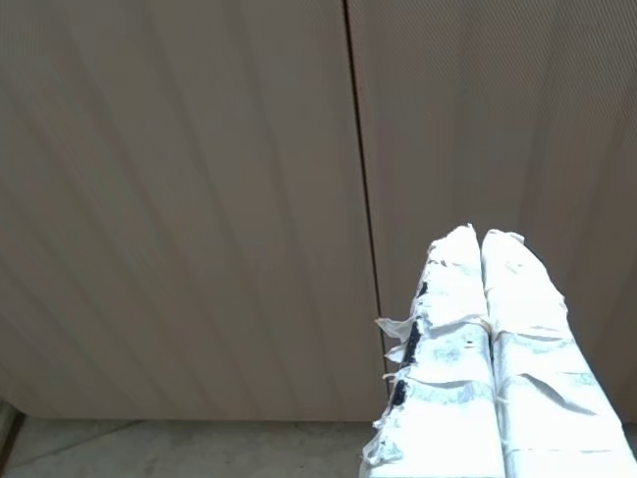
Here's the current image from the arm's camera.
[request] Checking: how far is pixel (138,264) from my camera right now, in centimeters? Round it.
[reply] It's about 50 cm away.
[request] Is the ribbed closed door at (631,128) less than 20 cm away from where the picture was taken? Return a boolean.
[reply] false
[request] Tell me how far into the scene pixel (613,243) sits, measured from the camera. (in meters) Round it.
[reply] Maybe 0.42 m.
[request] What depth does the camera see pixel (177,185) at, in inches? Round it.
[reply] Around 17 in.
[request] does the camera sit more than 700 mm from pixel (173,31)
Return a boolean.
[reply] false
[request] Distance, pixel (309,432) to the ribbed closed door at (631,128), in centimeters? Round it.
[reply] Somewhere around 56 cm.
